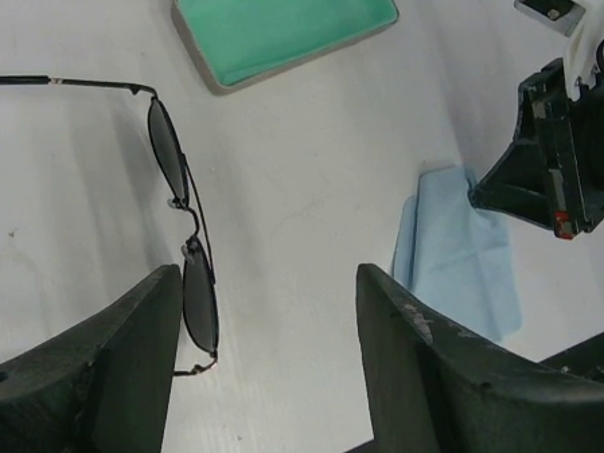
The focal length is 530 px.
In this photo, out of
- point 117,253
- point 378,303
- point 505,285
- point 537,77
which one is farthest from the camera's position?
point 505,285

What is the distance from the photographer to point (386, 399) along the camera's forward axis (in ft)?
0.355

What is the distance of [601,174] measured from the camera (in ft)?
0.993

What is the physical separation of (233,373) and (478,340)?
23.8 cm

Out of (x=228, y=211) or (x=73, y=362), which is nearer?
(x=73, y=362)

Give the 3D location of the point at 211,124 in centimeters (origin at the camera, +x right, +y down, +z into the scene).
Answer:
(-5.6, -6.4, 32.2)

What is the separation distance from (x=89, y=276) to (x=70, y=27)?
14.2cm

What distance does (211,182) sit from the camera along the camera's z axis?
1.042ft

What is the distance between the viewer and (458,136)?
1.364 ft

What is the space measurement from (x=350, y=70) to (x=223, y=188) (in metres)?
0.133

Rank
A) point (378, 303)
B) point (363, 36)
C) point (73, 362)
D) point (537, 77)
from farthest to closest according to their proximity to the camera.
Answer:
point (363, 36) → point (537, 77) → point (378, 303) → point (73, 362)

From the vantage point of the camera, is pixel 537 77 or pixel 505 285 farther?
pixel 505 285

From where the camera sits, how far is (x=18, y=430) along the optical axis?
5.2 cm

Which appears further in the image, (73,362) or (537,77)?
(537,77)

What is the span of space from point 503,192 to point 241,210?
0.621ft

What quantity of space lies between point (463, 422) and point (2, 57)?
29.7cm

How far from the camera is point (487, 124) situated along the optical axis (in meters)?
0.433

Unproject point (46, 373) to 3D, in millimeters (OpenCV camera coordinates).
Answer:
(-37, 21, 74)

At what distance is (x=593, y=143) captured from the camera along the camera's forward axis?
0.299m

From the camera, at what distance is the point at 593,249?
0.474m

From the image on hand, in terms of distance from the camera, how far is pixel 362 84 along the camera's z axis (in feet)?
1.244

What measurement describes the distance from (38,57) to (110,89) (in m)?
0.042

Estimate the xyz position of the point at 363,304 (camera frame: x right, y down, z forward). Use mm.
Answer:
(15, 19, 132)
